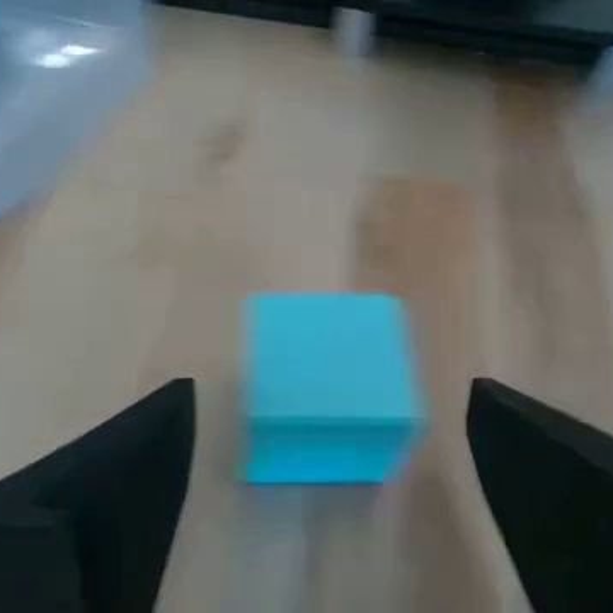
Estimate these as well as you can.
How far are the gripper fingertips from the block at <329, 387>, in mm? Something like 15 millimetres.
